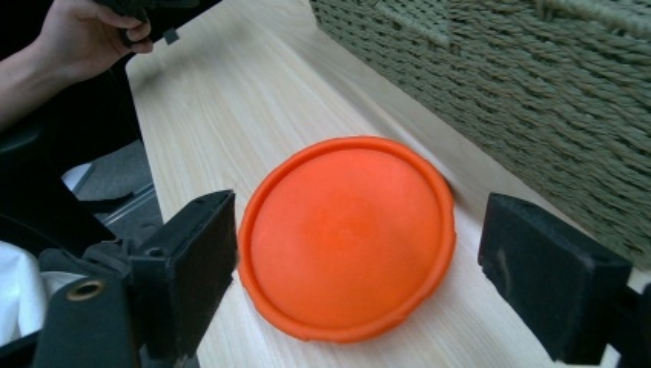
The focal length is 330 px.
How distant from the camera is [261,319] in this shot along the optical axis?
227mm

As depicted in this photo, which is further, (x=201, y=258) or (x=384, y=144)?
(x=384, y=144)

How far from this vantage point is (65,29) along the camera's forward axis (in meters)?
0.374

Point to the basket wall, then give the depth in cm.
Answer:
[524, 92], 17.4 cm

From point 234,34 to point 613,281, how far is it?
19.87 inches

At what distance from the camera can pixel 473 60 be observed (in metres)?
0.196

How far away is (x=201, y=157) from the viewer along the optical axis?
34.4 cm

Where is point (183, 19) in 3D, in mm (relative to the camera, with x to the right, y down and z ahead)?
(-246, -286, 575)

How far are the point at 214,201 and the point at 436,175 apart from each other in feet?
0.553

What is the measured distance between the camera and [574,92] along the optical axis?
5.84 inches

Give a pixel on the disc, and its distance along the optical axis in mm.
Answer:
(349, 233), 233 mm

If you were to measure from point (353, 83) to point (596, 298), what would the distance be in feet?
0.961

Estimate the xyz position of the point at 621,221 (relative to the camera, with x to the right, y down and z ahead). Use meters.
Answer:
(0.148, 0.019, 0.166)

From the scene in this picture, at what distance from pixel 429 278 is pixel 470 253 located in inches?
1.53

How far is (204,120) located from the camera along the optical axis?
14.89 inches

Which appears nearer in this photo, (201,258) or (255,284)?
(201,258)

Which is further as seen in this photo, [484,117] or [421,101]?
[421,101]

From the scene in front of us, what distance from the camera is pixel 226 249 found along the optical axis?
0.292 feet

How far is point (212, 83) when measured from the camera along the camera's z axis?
41.8cm
